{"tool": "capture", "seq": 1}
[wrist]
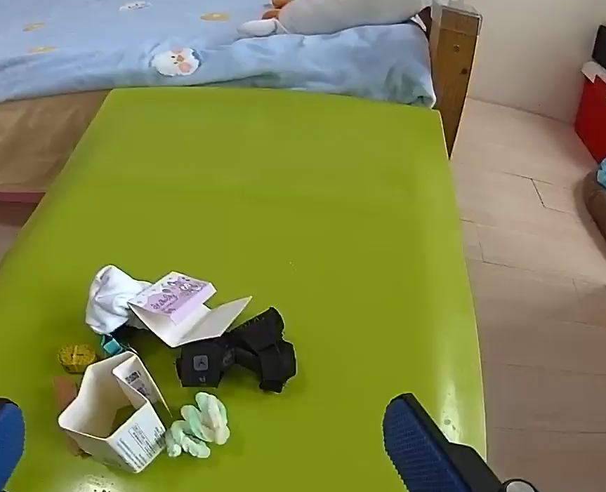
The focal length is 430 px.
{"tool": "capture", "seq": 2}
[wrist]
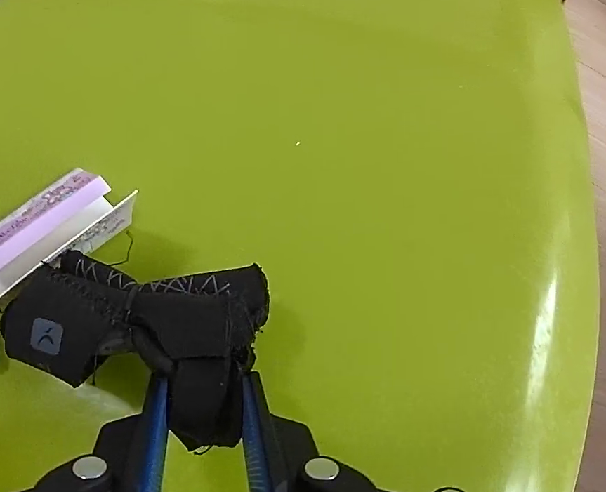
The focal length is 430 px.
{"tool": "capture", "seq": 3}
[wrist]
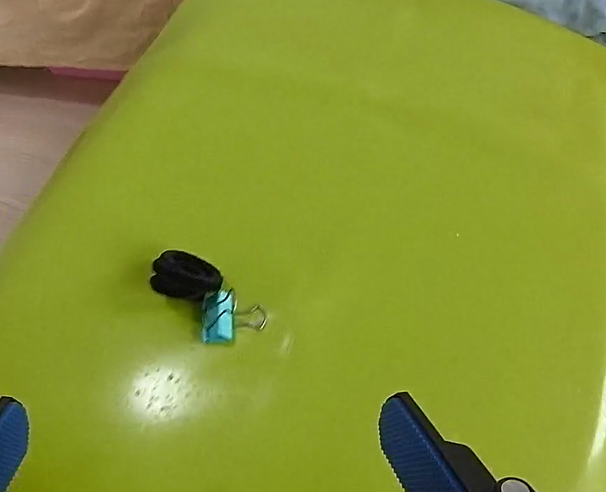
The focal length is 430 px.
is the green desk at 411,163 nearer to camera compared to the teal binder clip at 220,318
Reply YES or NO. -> NO
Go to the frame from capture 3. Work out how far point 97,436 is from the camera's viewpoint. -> Depth: 19.0 centimeters.
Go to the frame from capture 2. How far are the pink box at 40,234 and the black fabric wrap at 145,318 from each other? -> I'd say 6.4 centimeters.
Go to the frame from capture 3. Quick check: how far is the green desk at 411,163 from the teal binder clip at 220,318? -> About 16.0 centimeters apart.
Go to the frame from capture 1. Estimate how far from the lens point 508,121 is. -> About 147.0 centimeters.
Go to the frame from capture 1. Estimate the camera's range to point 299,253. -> 39.0 centimeters, roughly.
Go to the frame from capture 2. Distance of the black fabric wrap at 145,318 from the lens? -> Its depth is about 11.6 centimeters.
